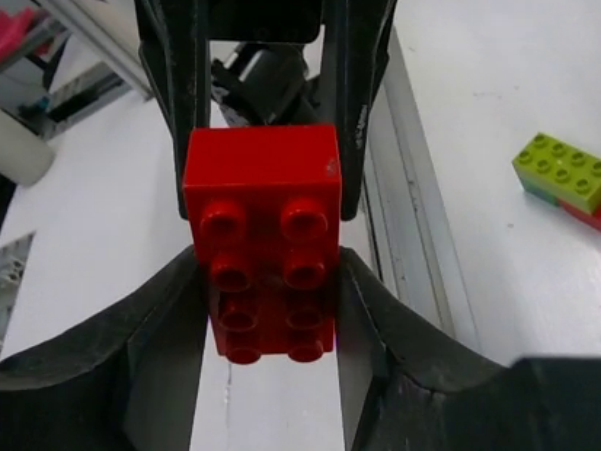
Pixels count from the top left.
Operator: Compute the depth of the spot at column 223, row 368 in camera coordinates. Use inches.
Robot: I'd estimate 20.3 inches.
Operator: Using depth, how far is the spot at column 88, row 428 from the spot at column 288, row 253, in inches?
Robot: It's about 2.8 inches.
Operator: Which is the more faraway one, the spot at column 56, row 278 or the spot at column 435, row 204?
Robot: Looks like the spot at column 56, row 278.
Operator: What is the distance between the camera and the spot at column 88, row 428, in inches?
Robot: 2.5 inches.
Operator: Which has more distance from the camera: the spot at column 288, row 253 or the spot at column 80, row 89?
Robot: That's the spot at column 80, row 89.
